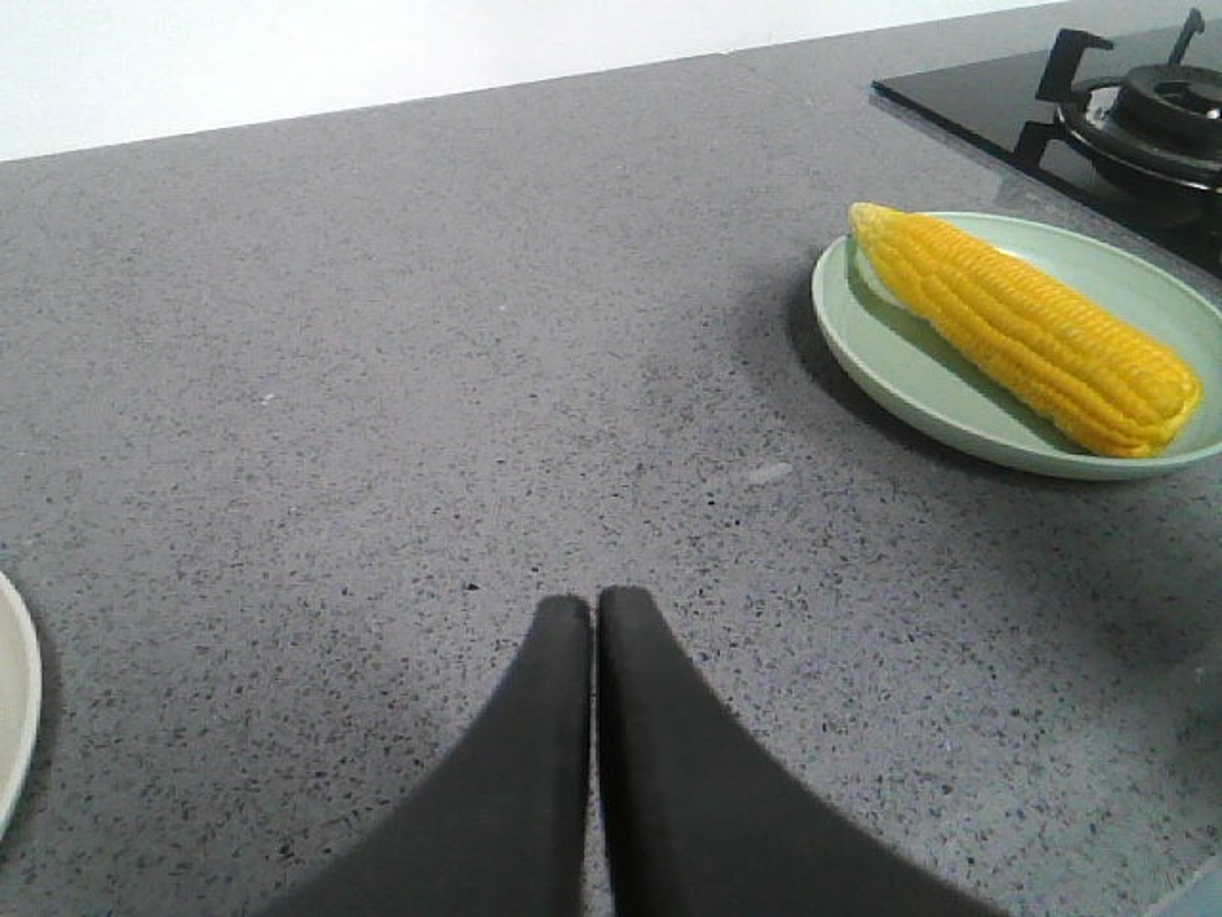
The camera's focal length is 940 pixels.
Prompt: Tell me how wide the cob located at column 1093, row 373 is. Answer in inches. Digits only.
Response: 1.9

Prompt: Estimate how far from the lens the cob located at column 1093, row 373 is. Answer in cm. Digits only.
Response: 38.1

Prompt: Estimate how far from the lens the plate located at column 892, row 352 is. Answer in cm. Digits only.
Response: 43.3

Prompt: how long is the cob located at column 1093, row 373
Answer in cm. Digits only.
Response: 17.1

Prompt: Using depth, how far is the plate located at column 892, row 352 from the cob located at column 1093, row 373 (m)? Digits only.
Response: 0.083

